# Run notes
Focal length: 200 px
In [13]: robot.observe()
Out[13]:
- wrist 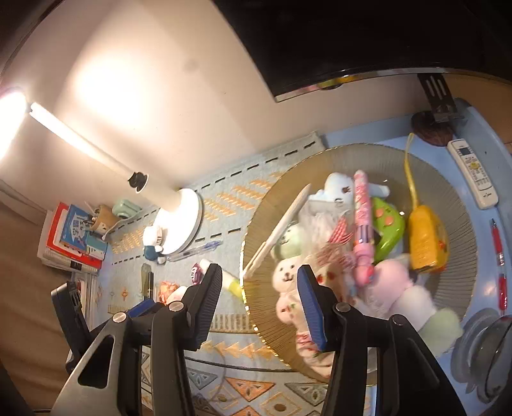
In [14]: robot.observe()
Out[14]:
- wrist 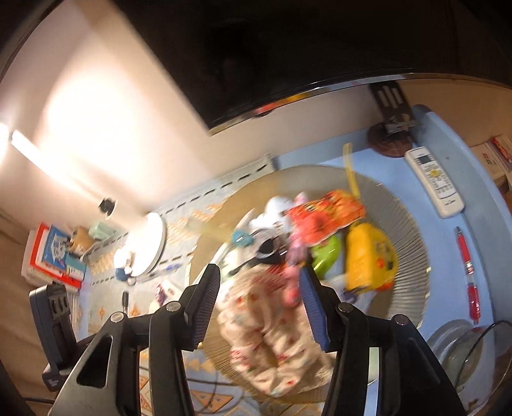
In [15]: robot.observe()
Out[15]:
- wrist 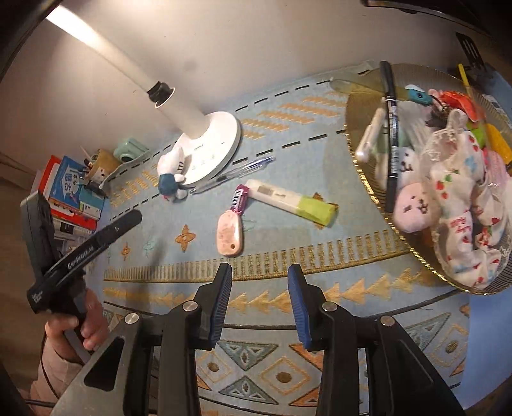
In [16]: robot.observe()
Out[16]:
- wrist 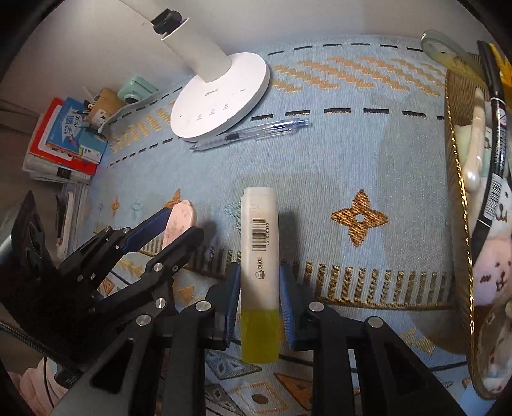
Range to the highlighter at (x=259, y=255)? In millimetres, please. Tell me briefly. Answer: 123 mm, roughly.
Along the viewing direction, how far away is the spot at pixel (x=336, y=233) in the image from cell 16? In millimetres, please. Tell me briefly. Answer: 152 mm.
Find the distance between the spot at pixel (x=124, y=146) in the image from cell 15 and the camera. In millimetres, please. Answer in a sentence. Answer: It's 375 mm away.
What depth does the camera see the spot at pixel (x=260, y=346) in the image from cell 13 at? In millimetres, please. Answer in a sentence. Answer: The depth is 237 mm.
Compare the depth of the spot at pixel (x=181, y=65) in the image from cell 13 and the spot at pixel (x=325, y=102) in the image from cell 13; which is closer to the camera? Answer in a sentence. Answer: The spot at pixel (x=181, y=65) in the image from cell 13 is the nearer one.
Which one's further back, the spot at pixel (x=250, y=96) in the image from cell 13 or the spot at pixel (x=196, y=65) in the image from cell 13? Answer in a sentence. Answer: I think the spot at pixel (x=250, y=96) in the image from cell 13.
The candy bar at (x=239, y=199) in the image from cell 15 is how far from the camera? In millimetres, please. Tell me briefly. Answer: Around 247 mm.
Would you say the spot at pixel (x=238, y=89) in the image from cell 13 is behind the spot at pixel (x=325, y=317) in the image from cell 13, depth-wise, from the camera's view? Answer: yes
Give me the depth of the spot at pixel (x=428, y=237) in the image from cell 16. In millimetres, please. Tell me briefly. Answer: Roughly 117 mm from the viewpoint.
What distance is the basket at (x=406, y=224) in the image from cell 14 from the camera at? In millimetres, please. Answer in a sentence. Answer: I'd say 167 mm.
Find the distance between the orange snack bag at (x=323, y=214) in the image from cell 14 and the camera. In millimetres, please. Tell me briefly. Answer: Close to 187 mm.
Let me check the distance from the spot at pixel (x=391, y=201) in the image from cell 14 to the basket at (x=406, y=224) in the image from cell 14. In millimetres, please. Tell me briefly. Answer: Straight line: 31 mm.
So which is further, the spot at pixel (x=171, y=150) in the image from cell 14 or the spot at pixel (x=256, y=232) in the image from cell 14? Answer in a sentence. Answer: I think the spot at pixel (x=171, y=150) in the image from cell 14.
